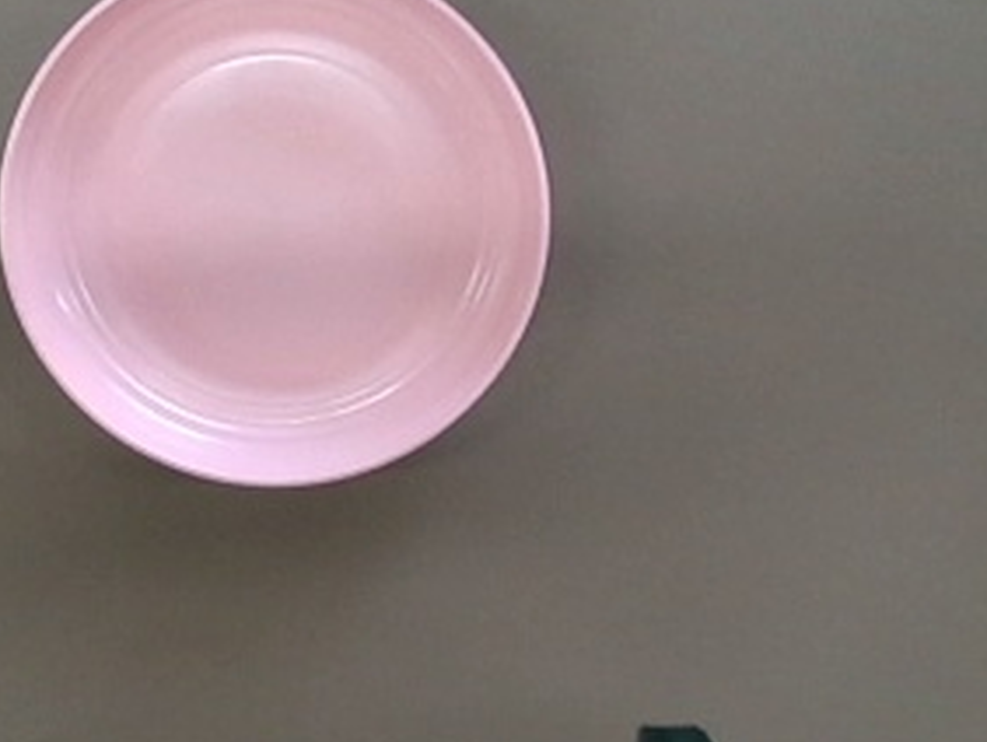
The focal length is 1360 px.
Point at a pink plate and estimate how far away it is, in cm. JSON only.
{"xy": [271, 204], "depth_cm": 50.9}
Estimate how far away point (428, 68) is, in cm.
49.1
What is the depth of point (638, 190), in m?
0.509
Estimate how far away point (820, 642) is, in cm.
54.0
